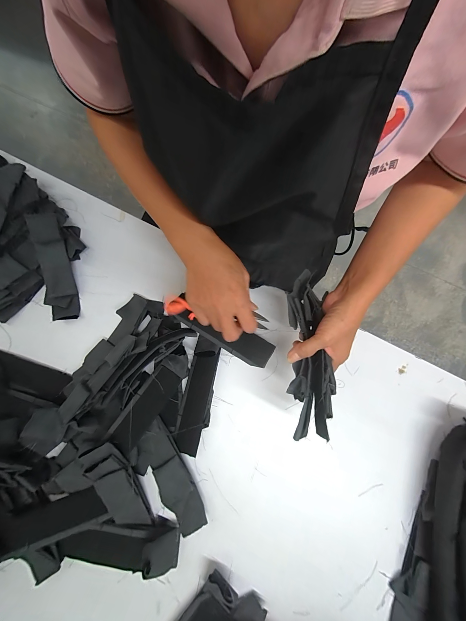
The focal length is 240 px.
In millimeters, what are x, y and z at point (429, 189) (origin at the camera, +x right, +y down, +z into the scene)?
(213, -131, 258)

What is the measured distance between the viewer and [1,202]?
1.285 feet

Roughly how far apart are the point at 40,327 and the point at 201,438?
1.179 ft

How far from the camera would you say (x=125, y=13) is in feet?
0.486

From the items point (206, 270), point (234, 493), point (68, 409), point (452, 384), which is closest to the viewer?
point (206, 270)

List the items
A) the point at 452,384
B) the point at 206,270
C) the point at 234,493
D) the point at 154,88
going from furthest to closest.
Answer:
the point at 452,384 → the point at 234,493 → the point at 206,270 → the point at 154,88

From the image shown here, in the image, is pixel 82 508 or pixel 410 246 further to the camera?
pixel 82 508

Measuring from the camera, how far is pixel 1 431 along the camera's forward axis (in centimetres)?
34.3

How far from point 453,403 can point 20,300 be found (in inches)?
31.79

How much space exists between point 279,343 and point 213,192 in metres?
0.305

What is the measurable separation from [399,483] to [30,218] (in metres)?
0.765

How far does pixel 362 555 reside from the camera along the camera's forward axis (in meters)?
0.363

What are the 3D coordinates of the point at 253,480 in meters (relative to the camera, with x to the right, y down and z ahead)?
(0.034, 0.274, 0.384)

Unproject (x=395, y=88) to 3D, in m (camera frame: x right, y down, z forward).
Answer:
(0.082, -0.112, 0.120)

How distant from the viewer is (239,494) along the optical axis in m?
0.378

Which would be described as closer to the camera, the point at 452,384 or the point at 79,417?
the point at 79,417

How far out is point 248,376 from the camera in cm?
42.4

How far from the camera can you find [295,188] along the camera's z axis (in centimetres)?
17.5

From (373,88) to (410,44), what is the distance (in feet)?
0.060

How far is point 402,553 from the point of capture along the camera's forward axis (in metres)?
0.363

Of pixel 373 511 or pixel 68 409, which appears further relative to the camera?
pixel 373 511

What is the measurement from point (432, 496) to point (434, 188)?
438 mm

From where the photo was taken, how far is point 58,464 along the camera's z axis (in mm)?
369
